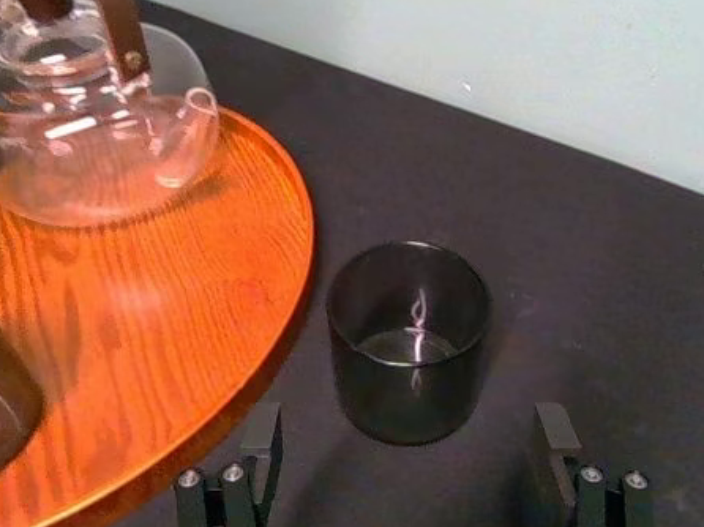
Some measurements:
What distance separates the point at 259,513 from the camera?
15.3 cm

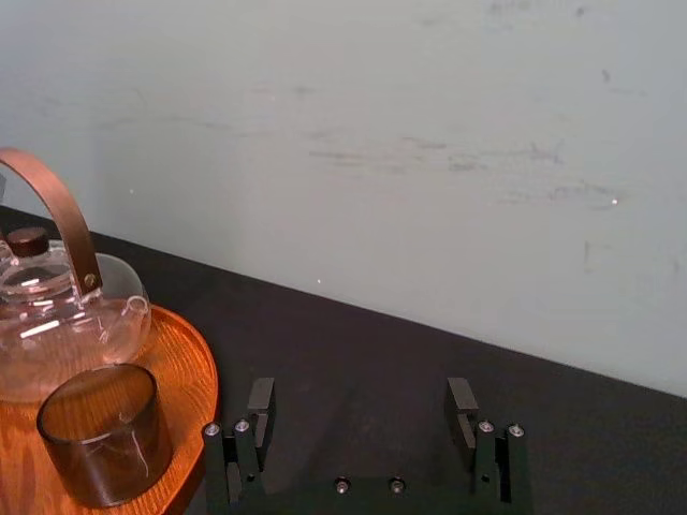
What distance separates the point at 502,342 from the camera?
41.9 cm

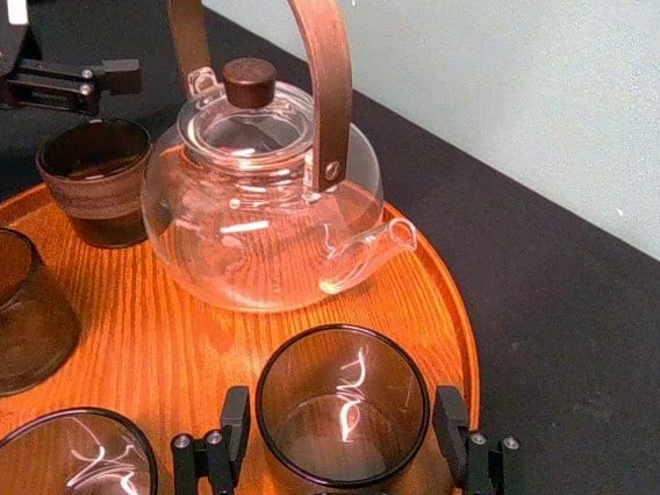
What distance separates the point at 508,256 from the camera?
31.6 cm

